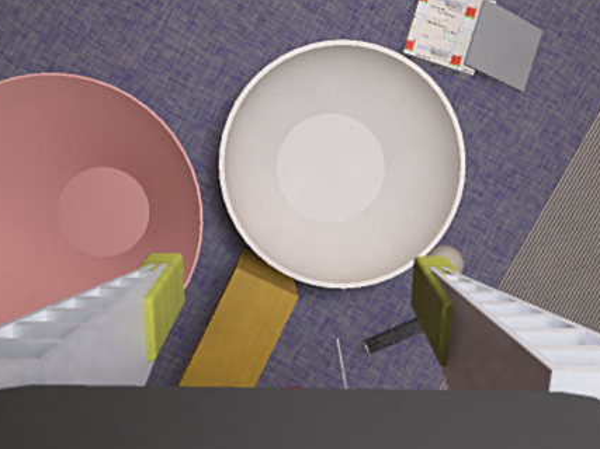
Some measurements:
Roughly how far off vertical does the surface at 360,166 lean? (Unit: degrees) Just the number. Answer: 90
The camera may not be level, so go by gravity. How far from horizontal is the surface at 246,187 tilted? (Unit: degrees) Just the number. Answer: 57
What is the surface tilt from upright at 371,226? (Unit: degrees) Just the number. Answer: 45
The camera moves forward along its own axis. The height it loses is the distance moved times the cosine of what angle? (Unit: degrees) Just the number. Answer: 6
